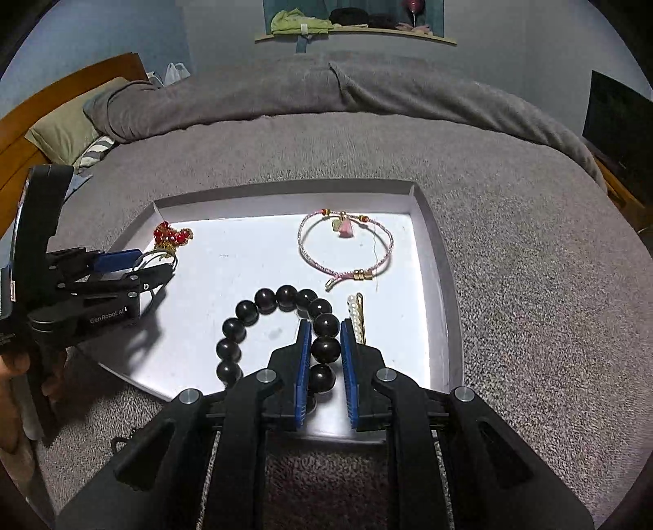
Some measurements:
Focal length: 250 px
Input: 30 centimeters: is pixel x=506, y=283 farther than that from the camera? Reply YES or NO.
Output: NO
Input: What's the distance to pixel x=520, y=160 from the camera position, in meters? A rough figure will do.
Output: 0.32 meters
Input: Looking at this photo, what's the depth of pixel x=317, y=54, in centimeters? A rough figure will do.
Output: 81 centimeters
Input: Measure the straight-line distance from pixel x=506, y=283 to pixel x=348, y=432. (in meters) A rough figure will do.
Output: 0.16 meters
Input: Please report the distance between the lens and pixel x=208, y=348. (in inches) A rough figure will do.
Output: 6 inches
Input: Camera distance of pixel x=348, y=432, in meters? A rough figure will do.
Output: 0.11 meters
